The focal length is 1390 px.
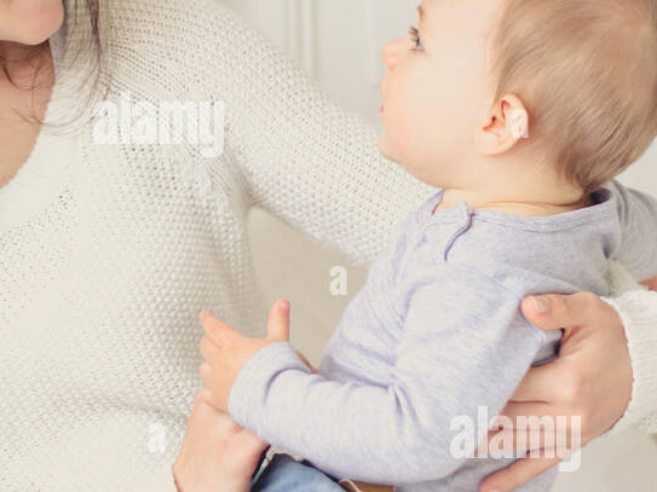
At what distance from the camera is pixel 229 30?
141 cm

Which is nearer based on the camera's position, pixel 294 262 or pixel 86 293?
pixel 86 293

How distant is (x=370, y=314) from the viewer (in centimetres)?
106

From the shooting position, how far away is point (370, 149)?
4.50 ft

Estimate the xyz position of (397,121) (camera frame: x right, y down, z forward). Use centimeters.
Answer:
(5, -9, 106)

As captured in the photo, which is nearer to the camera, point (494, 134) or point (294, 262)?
point (494, 134)

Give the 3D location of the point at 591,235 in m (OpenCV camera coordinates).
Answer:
(0.20, -0.01, 1.08)

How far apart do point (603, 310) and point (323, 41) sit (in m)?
1.01

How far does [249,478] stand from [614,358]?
30cm

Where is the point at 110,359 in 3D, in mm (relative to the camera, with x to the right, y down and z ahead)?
(-207, 108, 1312)

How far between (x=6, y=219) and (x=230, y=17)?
1.05ft

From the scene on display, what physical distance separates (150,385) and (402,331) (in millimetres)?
382

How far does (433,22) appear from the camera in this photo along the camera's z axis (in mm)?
1046

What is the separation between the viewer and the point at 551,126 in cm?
103

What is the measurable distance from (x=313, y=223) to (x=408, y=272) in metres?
0.37

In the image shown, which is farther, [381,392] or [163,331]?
[163,331]

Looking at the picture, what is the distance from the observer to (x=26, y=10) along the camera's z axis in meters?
1.21

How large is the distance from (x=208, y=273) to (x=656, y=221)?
421 millimetres

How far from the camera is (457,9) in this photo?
1031mm

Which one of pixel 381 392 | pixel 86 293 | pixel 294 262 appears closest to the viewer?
pixel 381 392

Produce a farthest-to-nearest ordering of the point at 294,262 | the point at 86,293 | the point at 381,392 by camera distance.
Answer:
the point at 294,262 → the point at 86,293 → the point at 381,392

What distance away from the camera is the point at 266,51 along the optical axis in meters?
1.41

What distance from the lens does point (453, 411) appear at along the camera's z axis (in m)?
0.96
